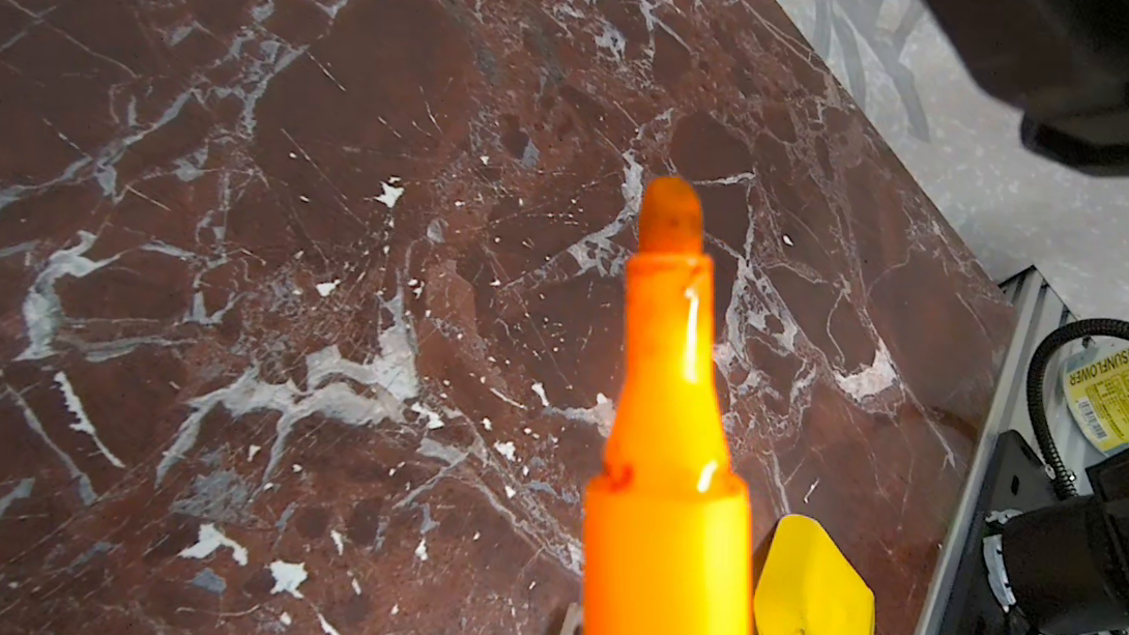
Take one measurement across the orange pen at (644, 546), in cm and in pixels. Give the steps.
Actual size: about 1.5 cm
Endpoints: (584, 546), (750, 546)
Size in the image = 750 - 584 = 166 px
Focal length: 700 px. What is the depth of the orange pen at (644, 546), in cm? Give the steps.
Depth = focal length * actual size / size in the image = 700 * 1.5 / 166 = 6.3 cm
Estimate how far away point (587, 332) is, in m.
0.319
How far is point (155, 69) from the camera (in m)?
0.257
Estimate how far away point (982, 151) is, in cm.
62.7
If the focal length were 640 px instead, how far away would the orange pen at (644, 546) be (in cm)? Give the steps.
Depth = focal length * actual size / size in the image = 640 * 1.5 / 166 = 5.8 cm
